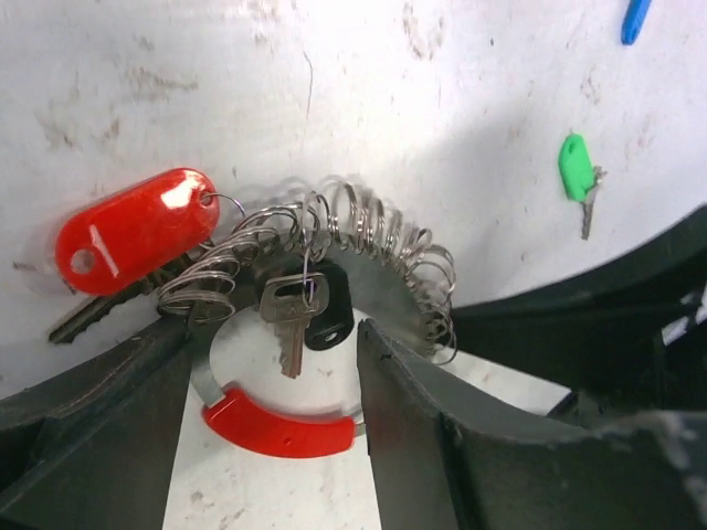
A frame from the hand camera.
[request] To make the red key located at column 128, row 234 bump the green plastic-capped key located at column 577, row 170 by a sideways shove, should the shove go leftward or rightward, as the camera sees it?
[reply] rightward
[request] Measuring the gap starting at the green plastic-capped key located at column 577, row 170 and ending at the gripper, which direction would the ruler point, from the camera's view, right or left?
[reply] left
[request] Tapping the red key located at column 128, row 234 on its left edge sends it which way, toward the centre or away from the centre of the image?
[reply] toward the centre
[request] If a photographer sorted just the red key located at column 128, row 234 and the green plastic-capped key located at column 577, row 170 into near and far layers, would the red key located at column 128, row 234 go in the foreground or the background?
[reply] the foreground
